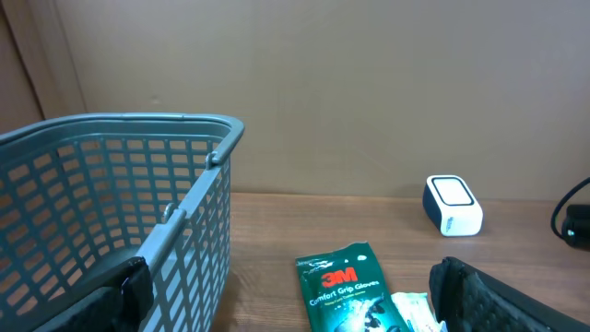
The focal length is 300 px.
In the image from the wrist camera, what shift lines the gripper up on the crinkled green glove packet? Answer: right: 78 millimeters; down: 303 millimeters
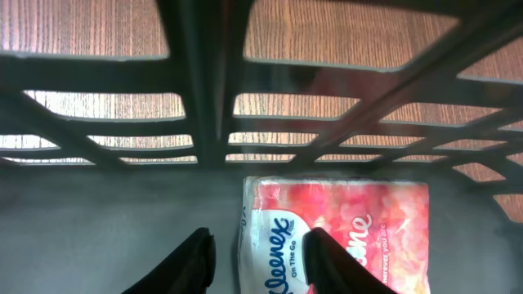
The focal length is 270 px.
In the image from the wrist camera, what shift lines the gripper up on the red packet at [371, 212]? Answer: right: 42 millimeters; up: 6 millimeters
